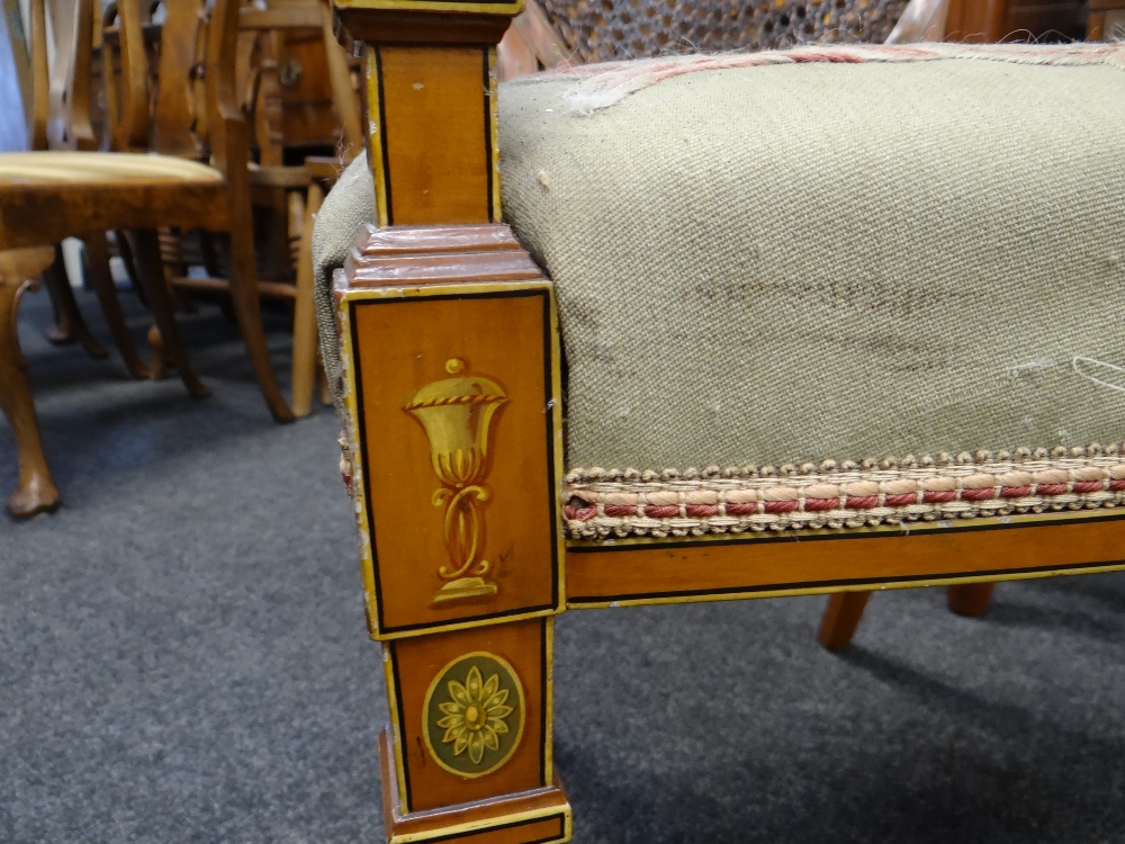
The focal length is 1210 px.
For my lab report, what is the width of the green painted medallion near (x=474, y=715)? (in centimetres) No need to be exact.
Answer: 3
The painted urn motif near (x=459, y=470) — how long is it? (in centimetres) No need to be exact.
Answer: 6
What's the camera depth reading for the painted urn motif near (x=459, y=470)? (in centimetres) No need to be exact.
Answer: 31
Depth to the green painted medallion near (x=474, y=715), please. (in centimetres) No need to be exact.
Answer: 34
